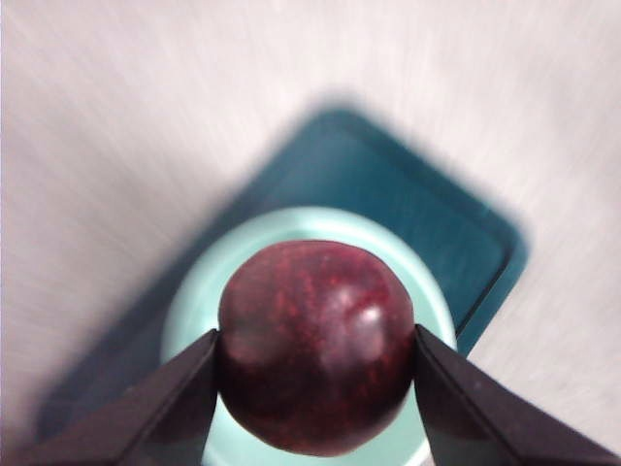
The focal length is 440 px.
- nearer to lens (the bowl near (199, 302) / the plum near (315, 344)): The plum
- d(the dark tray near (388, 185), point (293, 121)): 7.7 cm
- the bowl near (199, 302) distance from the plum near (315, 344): 11.4 cm
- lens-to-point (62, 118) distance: 28.8 cm
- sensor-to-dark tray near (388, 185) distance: 28.0 cm
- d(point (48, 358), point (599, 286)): 31.8 cm
